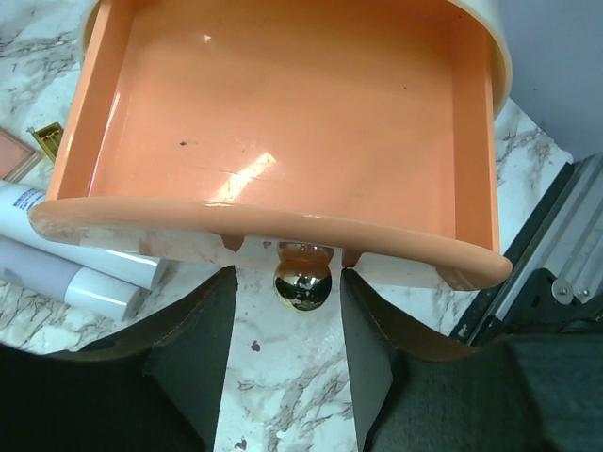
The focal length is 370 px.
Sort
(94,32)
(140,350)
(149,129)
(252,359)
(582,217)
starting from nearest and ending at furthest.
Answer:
(140,350), (94,32), (149,129), (252,359), (582,217)

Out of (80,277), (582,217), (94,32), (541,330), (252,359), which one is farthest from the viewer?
(582,217)

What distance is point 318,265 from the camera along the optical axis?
0.446 feet

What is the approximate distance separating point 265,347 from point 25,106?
0.305 meters

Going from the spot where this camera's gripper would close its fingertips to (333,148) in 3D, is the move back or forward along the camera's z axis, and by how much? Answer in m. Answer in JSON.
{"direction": "forward", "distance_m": 0.039}

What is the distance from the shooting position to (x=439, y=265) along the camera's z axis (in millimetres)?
122

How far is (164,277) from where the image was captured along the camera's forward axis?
0.323 m

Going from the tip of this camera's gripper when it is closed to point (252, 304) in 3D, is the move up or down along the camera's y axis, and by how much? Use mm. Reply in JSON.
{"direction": "down", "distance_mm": 49}

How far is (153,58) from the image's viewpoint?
0.567ft

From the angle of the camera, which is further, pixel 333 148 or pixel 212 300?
pixel 333 148

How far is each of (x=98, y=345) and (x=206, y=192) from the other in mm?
102

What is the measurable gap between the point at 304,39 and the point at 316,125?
0.163 ft

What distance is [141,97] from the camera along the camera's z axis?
0.168 m

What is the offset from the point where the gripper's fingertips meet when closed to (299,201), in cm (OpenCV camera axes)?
(0.4, -3.3, 2.9)

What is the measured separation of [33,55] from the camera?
0.342m

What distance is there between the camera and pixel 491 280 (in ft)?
0.448

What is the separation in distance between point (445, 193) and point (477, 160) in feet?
0.076

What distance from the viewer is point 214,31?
0.185 meters

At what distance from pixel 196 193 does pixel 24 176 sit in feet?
0.799

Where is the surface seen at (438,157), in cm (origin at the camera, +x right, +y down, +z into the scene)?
(7.3, -4.0, 20.2)

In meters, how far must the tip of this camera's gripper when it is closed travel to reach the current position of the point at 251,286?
0.198

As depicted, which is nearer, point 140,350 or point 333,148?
point 140,350

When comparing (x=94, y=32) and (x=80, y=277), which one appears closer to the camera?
(x=94, y=32)

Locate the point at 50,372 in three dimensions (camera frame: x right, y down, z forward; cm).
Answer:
(-3.1, 1.7, 4.4)

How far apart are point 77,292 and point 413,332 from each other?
27.9 cm

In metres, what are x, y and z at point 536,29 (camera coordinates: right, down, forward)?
(0.279, -0.242, 0.439)

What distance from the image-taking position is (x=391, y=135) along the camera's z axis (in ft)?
0.648
